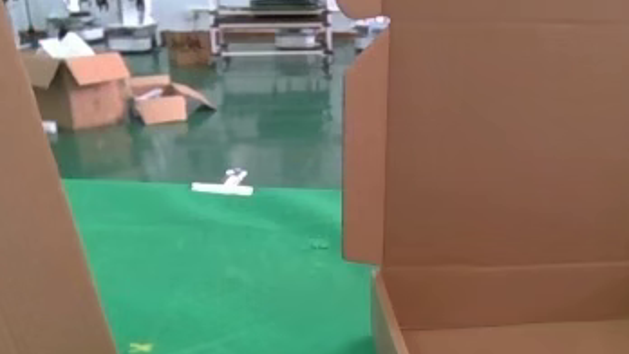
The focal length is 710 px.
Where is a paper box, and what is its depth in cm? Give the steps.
Position in the image: (78, 91)
Endpoints: (75, 129), (76, 59)
Apparent span = √((76 - 75)² + (129 - 59)²) = 70 px
Real span ≈ 30.0 cm
Depth = focal length · real span / apparent span = 710 · 30.0 / 70 = 304.3 cm
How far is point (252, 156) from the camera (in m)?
2.992
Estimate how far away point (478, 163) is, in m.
0.469
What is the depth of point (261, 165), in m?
2.866
